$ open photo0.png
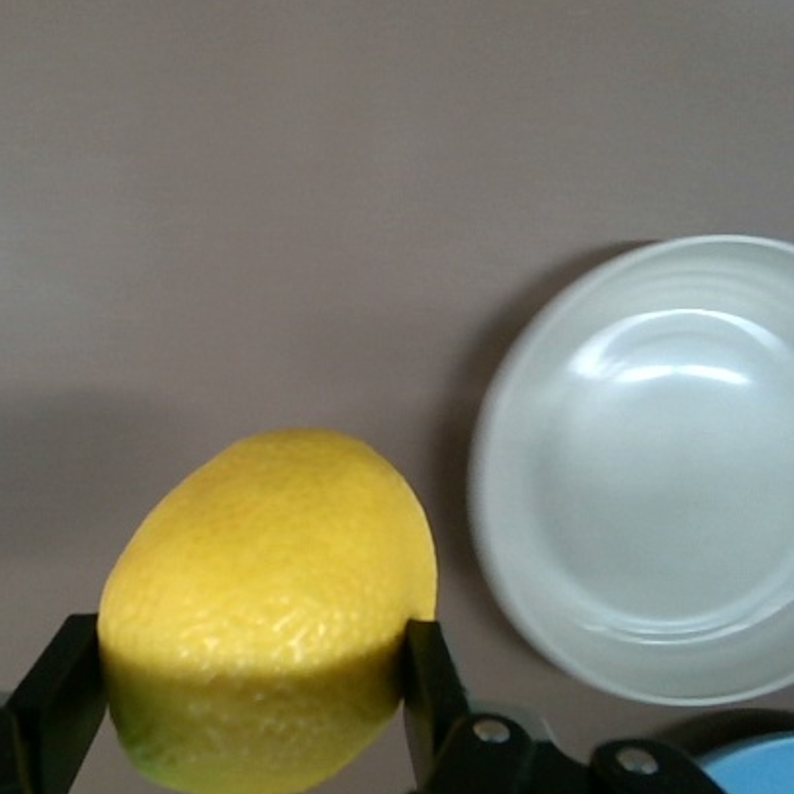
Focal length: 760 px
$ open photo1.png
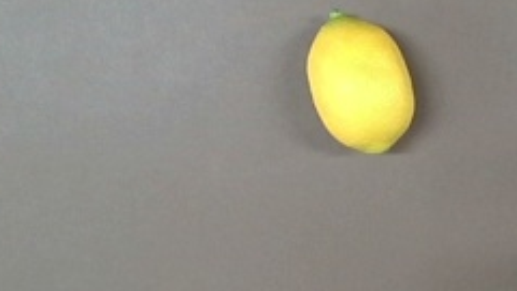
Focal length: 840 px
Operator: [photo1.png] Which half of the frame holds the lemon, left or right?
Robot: Right
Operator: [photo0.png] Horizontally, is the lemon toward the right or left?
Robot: Left
